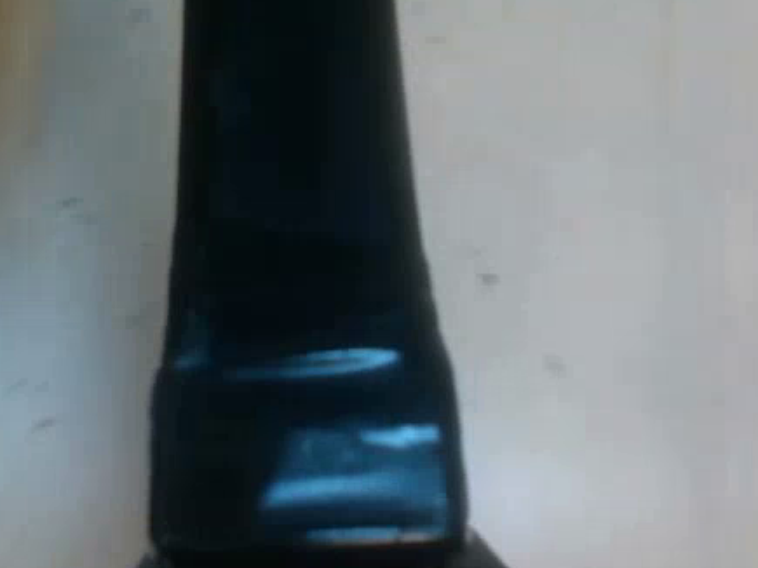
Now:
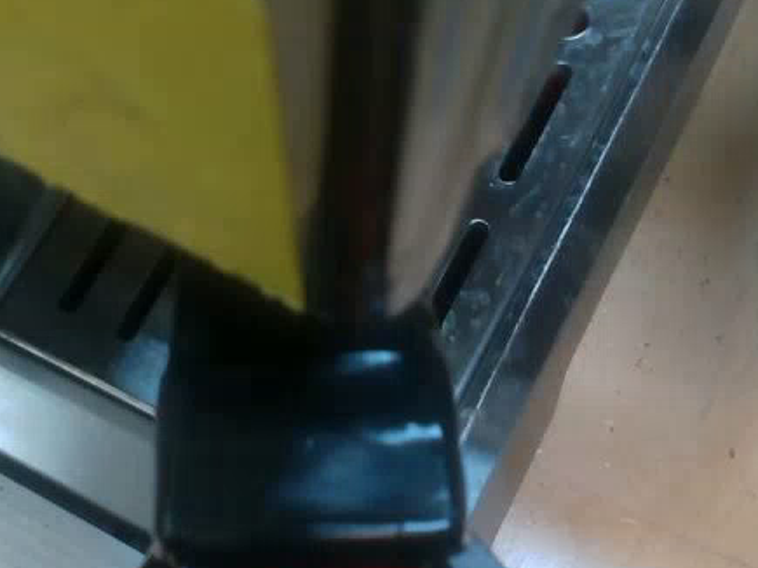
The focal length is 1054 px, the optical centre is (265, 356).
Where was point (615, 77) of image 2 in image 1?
out of view
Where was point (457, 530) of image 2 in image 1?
on the gripper
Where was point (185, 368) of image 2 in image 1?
moved
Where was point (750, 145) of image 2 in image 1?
out of view
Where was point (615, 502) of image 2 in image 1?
out of view
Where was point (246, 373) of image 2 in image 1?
moved
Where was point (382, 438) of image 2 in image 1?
moved
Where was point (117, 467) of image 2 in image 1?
out of view
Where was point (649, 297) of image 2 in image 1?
out of view
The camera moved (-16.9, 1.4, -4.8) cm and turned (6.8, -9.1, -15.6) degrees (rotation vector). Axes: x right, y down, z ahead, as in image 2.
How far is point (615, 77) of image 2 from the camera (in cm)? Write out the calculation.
Same point in image 1: out of view, so can't triangulate
Depth by eye ≈ 26.8 cm
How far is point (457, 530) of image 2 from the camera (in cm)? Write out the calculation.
Same point in image 1: it moves with the camera, so can't triangulate
Depth by eye ≈ 9.4 cm
